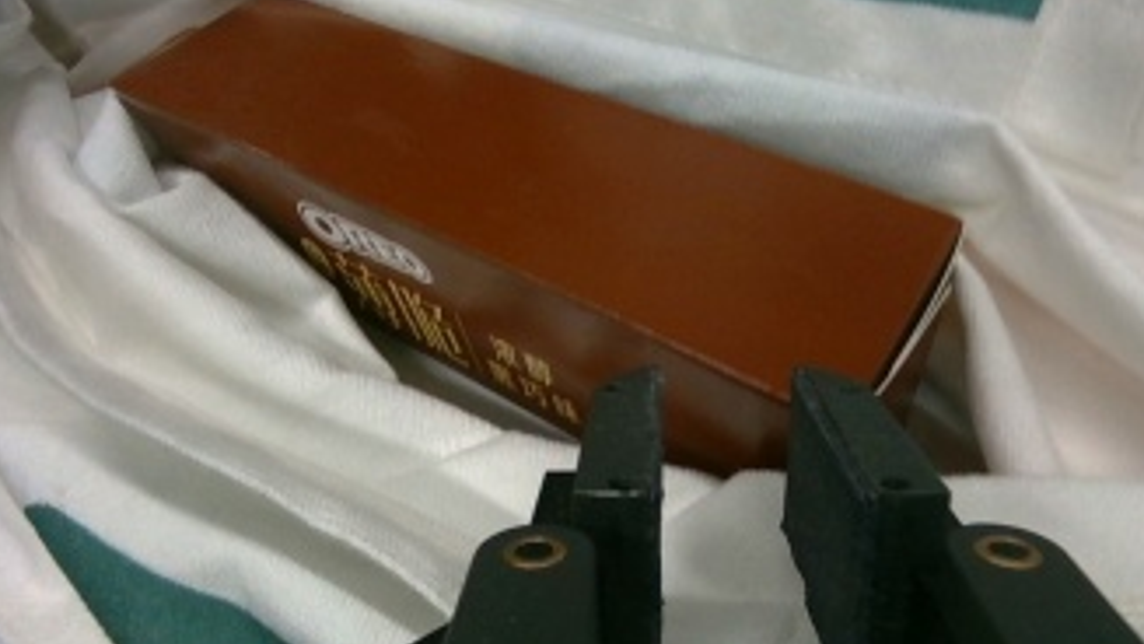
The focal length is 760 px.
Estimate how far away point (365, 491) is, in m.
0.124
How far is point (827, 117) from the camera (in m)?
0.147
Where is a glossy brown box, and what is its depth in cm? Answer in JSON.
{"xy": [568, 236], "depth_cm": 12.8}
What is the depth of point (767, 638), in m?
0.090
